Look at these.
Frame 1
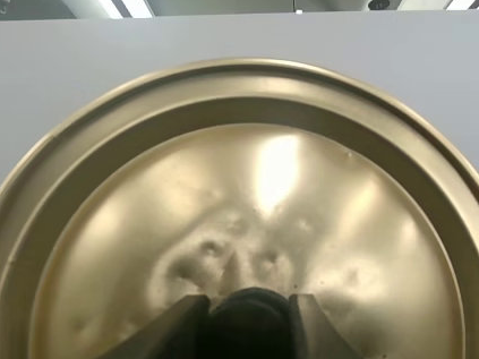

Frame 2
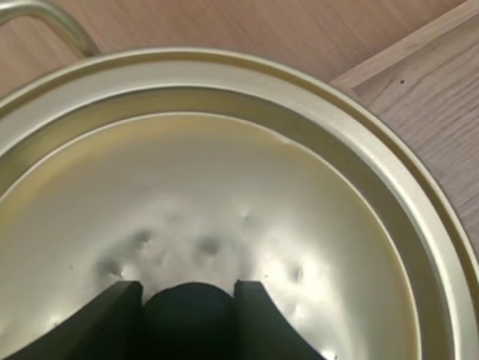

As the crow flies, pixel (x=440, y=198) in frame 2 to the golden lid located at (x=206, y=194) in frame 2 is 0.072 m.
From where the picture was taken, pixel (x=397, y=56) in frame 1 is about 0.432 m away.
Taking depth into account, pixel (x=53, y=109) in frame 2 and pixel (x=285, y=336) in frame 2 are 0.091 m apart.
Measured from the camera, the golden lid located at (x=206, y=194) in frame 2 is 0.140 m away.
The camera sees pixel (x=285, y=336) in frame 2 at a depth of 0.090 m.
